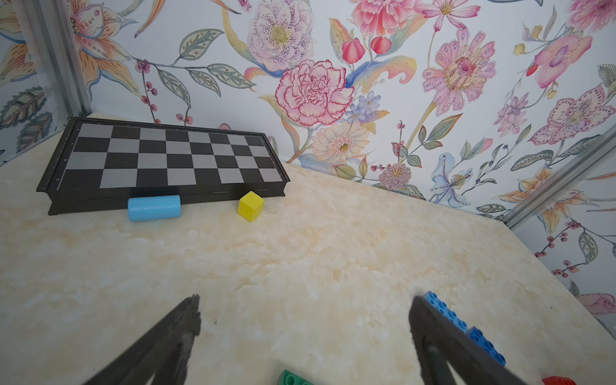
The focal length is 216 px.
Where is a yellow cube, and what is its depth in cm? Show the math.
Location: (251, 205)
Edges: (243, 217), (258, 195)
Span in the image = sqrt((258 - 243)^2 + (217 - 195)^2) = 27 px
True span ≈ 4.0 cm
Depth = focal length * true span / span in the image = 216 * 4.0 / 27 = 32.0 cm
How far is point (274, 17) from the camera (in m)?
0.370
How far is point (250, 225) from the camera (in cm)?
34.4
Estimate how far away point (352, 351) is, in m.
0.259
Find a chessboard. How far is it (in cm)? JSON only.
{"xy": [166, 157], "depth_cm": 33.6}
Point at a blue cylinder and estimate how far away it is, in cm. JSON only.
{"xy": [154, 207], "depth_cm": 28.1}
